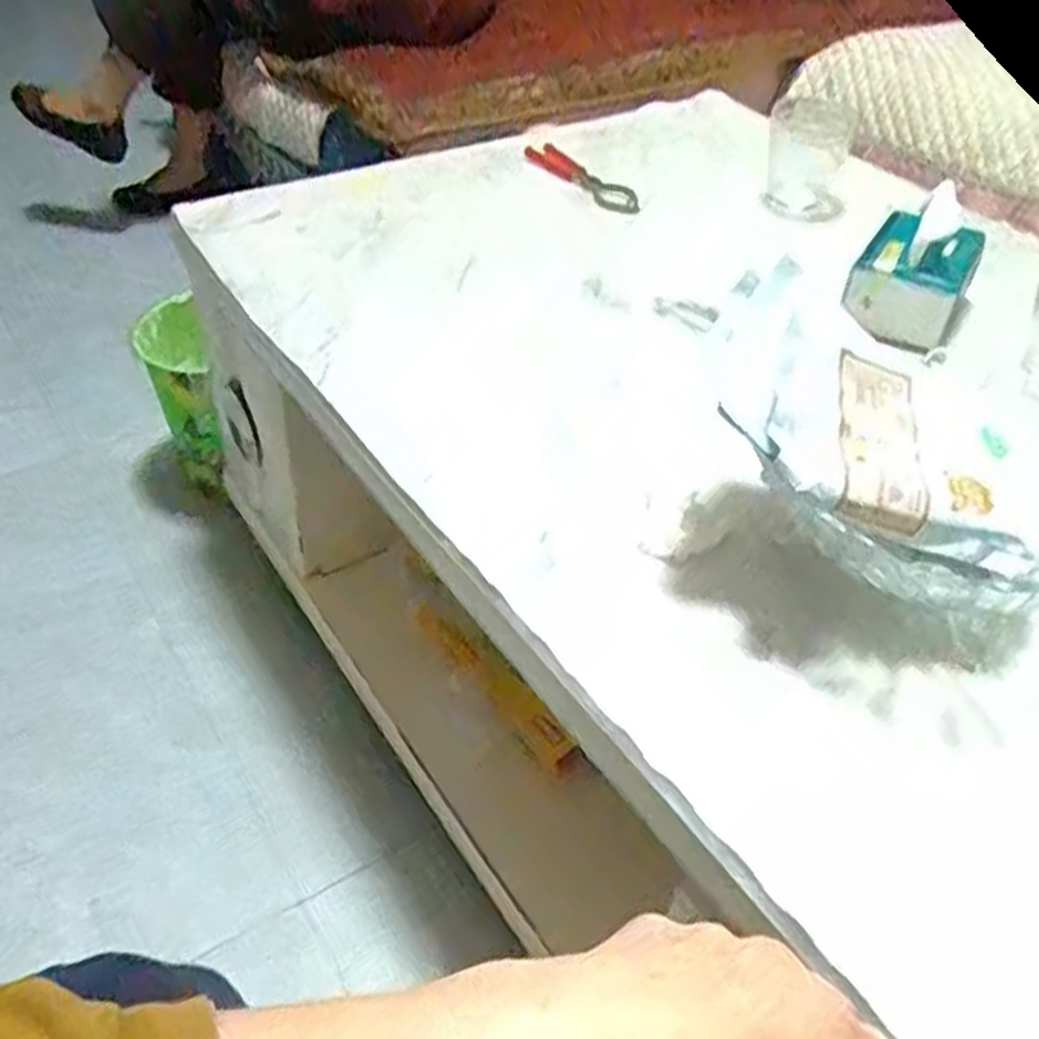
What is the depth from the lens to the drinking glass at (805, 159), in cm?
96.2
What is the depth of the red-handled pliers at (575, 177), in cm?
100.3
